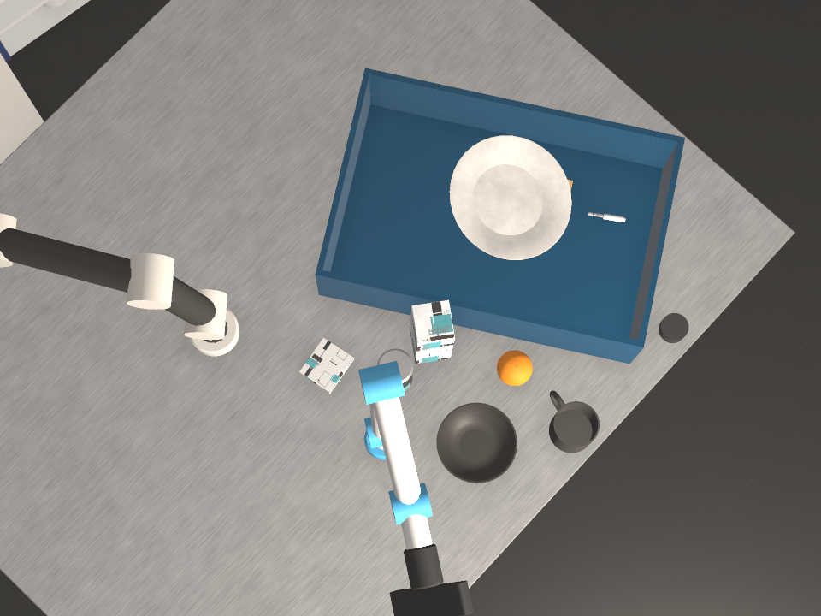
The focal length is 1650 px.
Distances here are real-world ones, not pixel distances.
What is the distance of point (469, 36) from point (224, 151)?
528 mm

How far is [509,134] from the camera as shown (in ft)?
10.46

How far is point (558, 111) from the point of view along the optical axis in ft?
9.92

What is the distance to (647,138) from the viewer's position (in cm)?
303.2

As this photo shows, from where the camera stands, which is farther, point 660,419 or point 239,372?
point 660,419

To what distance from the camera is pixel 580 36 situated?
160.30 inches

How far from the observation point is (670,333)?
3084 mm

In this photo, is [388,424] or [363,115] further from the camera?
[363,115]

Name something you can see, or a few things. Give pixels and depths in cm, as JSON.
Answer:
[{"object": "cap", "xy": [673, 328], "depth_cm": 308.6}]

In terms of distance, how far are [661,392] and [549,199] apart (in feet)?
3.09

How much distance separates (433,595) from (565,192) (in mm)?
868

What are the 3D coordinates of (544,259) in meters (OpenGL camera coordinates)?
(0.254, 0.092, -3.138)

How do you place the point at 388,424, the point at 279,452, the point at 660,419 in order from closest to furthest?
the point at 388,424, the point at 279,452, the point at 660,419

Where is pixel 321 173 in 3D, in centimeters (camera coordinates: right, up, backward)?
(-17.2, 25.9, -316.9)

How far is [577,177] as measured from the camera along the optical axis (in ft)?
10.41

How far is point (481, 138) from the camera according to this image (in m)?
3.19

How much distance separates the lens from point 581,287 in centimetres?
312.8

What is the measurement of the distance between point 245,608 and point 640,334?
0.87m
